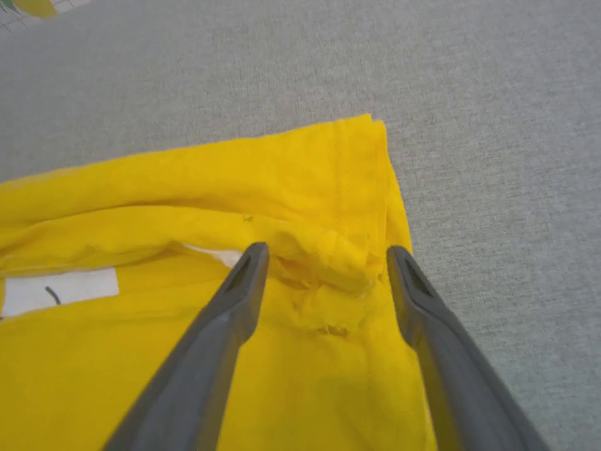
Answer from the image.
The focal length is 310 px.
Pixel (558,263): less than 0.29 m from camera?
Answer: yep
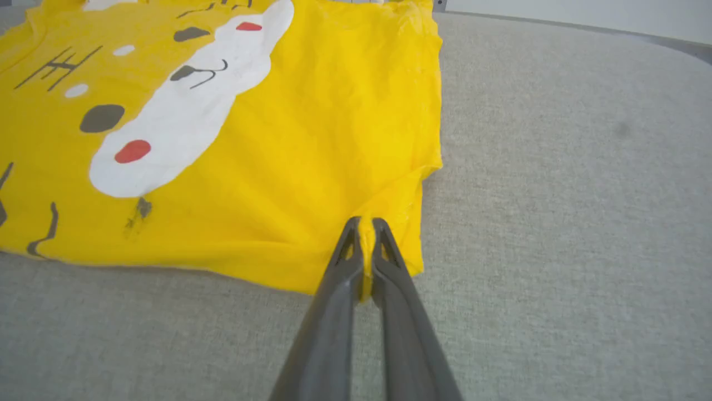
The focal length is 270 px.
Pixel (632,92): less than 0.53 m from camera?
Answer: yep
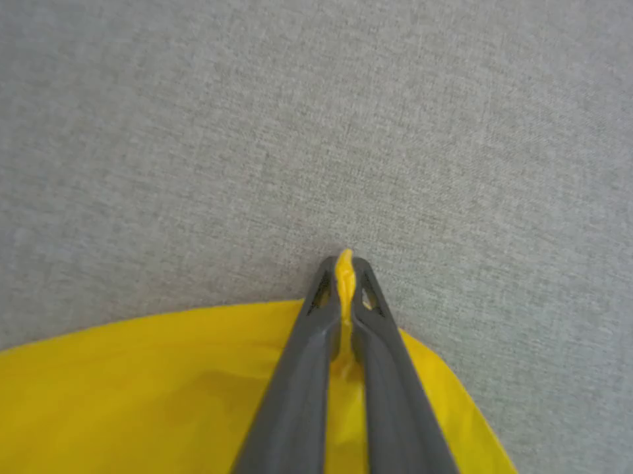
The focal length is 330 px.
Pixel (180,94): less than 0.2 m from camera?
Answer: yep
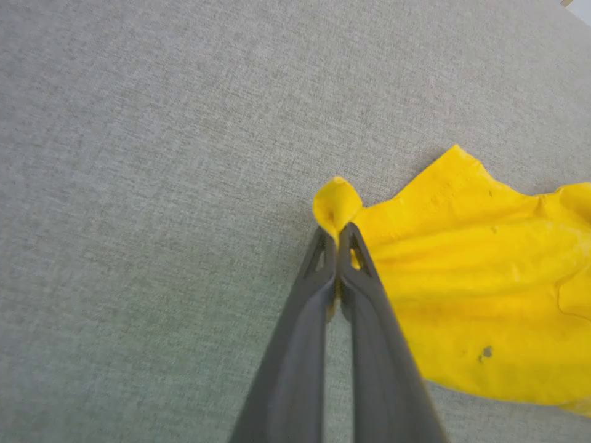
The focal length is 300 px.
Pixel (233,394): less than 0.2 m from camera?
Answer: yep
